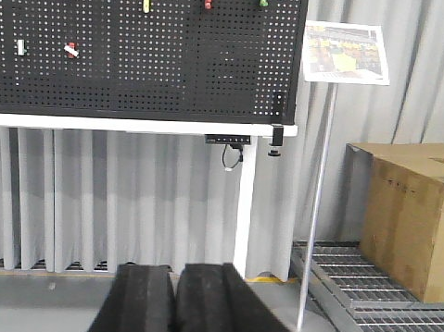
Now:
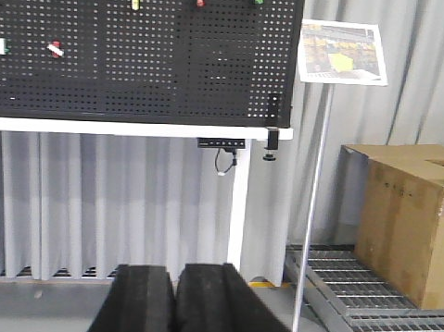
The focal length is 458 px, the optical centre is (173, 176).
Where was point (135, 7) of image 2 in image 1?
[146, 10]
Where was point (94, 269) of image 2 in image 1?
[105, 263]
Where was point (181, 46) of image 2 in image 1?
[189, 47]
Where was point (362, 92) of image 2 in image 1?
[367, 93]
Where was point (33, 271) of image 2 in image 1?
[47, 264]
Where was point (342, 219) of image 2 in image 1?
[347, 216]
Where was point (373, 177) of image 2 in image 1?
[377, 174]
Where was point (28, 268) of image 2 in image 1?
[42, 261]
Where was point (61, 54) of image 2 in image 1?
[76, 54]
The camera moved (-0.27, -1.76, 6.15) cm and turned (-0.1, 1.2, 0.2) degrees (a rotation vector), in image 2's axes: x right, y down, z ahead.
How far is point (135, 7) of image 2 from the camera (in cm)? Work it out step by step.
Match in image 1: (146, 10)
Lens distortion: small
Corrected for the turn = (146, 10) rotated by (0.1, -1.2, -0.2) degrees = (136, 9)
Parallax in y = 9 − 7 = 2 px, too small to triangulate
Depth by eye ≈ 112.3 cm
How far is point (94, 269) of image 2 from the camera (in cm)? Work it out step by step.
Match in image 1: (105, 263)
Lens distortion: small
Corrected for the turn = (105, 263) rotated by (0.1, -1.2, -0.2) degrees = (95, 263)
Parallax in y = 263 − 269 = -6 px, too small to triangulate
Depth by eye ≈ 209.6 cm
